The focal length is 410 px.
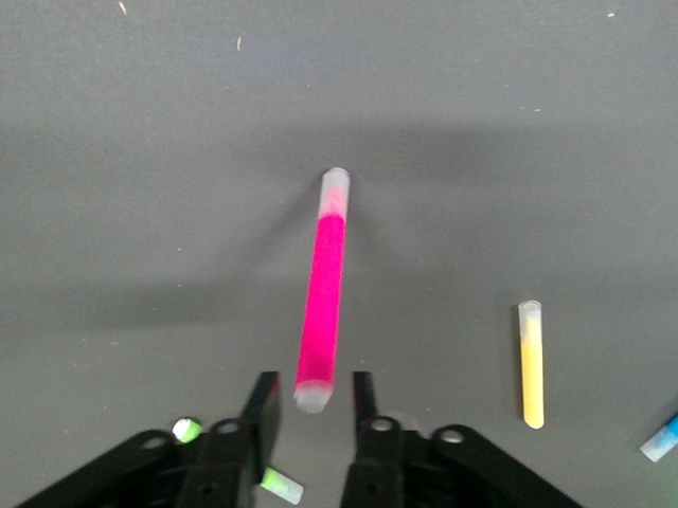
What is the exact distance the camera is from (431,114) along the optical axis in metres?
0.24

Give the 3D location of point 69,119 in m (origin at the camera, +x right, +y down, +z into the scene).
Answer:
(-0.144, -0.073, 0.214)

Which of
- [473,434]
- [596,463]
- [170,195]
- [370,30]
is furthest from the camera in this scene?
[596,463]

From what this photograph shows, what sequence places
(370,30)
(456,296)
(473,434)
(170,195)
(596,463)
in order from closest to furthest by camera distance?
(473,434)
(370,30)
(170,195)
(456,296)
(596,463)

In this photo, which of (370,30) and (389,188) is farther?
(389,188)

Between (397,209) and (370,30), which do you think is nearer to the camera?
(370,30)

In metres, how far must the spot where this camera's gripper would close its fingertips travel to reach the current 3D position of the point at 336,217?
0.10

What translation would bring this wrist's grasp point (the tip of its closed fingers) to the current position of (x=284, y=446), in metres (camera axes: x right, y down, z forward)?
(-0.038, 0.096, 0.180)

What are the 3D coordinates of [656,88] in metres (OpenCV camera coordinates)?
(0.192, -0.104, 0.249)

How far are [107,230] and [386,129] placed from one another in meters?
0.17

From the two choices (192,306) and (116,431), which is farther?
(116,431)

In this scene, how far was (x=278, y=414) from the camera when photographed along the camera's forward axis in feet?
0.53

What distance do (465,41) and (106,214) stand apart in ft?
0.74

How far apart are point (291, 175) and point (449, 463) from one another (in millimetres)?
182

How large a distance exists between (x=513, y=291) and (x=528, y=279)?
0.044 feet

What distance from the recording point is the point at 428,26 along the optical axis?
0.712 feet

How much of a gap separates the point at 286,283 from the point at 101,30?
0.17 meters

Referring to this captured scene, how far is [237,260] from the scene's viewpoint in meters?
0.26

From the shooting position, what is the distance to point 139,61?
0.677 ft

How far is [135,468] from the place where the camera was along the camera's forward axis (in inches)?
3.90

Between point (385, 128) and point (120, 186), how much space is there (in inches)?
6.12

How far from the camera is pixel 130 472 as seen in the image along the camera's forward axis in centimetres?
9.8

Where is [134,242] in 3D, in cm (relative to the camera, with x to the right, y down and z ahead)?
(-12.7, -1.0, 24.9)

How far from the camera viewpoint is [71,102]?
21.0 cm

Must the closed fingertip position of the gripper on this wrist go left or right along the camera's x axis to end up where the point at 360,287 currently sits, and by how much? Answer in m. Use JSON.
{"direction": "right", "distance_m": 0.023}

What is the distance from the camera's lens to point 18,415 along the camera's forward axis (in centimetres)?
29.4

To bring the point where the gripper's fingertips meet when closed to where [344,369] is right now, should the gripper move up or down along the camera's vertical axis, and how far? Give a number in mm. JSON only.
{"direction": "down", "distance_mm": 23}
